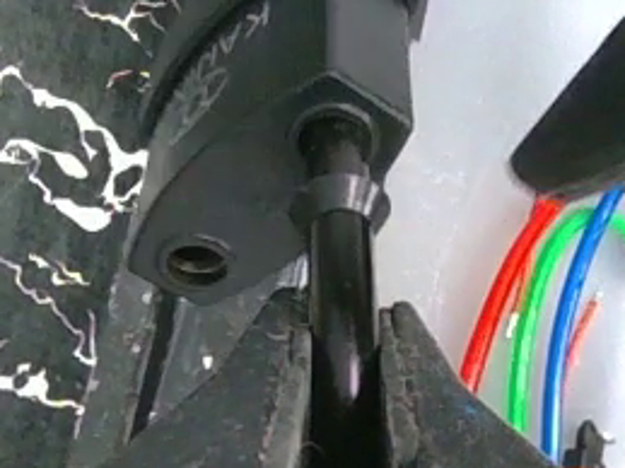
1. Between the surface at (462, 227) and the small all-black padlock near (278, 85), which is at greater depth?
the surface at (462, 227)
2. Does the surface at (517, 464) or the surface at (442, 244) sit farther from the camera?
the surface at (442, 244)
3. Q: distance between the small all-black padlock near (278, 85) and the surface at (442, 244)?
approximately 45.4 centimetres
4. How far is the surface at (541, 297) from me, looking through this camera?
approximately 66.5 centimetres
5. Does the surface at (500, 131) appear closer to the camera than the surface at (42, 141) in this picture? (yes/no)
no
